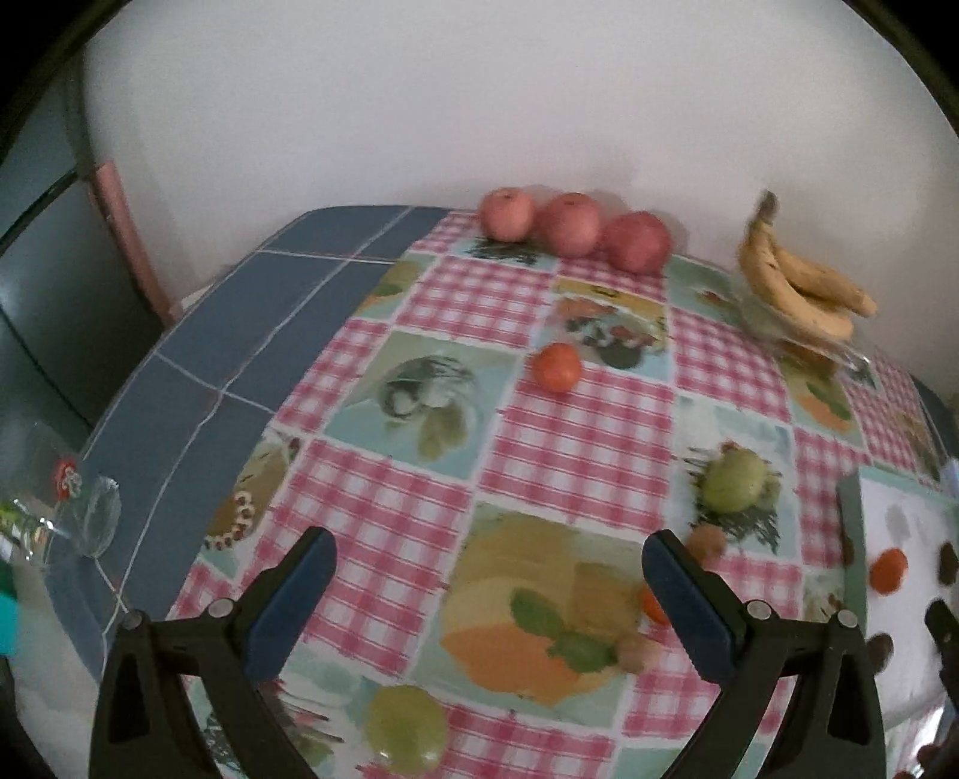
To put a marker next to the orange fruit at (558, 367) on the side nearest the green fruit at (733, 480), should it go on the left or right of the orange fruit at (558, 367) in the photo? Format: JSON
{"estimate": "right"}

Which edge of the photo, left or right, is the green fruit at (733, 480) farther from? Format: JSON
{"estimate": "left"}

